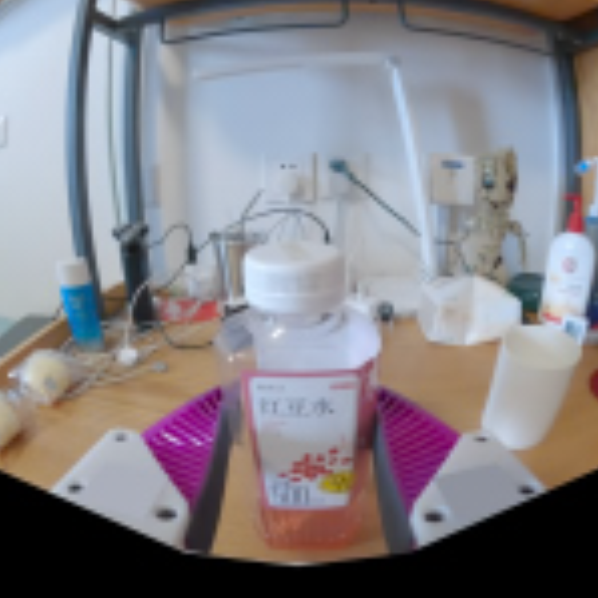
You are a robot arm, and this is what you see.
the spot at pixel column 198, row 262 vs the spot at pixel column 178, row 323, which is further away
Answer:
The spot at pixel column 198, row 262.
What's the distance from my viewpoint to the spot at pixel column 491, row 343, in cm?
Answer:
40.8 cm.
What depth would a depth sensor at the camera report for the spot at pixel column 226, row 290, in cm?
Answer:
50.5 cm.
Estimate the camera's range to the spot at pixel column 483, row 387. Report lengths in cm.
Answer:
32.8 cm.
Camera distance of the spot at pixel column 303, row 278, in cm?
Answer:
11.0 cm.
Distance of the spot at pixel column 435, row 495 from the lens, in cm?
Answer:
7.6 cm.
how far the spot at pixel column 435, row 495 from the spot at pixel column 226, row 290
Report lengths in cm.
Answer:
45.5 cm.
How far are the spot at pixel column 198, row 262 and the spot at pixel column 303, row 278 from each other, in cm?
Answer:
55.8 cm.
